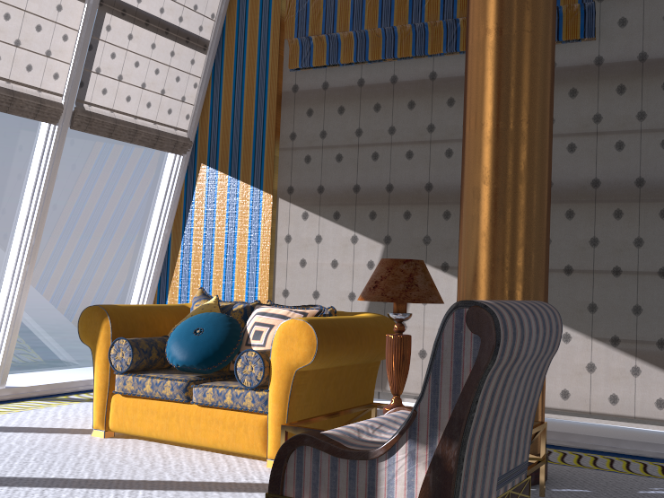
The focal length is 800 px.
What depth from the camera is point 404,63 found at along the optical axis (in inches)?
256

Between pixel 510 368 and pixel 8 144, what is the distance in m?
28.9

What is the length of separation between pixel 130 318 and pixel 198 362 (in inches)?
29.1

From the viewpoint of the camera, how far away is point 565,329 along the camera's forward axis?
18.7ft

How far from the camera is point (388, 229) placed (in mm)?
6494

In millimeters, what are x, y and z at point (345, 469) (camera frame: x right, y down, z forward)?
(43, 701, 2538)

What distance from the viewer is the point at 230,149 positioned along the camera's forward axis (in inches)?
288

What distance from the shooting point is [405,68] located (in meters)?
6.50

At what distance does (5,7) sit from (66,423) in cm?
289

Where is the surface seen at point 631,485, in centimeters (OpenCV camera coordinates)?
(159, 126, 415)

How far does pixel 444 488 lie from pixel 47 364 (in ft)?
98.6

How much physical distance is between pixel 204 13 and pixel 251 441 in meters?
4.31

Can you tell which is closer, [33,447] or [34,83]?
[33,447]

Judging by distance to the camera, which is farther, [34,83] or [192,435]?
[34,83]

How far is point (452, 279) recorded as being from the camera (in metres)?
6.18

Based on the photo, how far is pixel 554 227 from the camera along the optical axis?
228 inches

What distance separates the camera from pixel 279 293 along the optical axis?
6994 millimetres

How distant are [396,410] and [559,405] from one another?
2.88m

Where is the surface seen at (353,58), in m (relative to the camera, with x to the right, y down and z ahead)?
(0.18, -1.60, 6.68)

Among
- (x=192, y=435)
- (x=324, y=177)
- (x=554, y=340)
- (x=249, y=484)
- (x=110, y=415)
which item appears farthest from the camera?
(x=324, y=177)

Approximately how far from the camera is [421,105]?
6.41m

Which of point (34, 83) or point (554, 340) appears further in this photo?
point (34, 83)

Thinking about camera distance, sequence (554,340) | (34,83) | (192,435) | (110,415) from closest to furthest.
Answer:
(554,340) < (192,435) < (110,415) < (34,83)
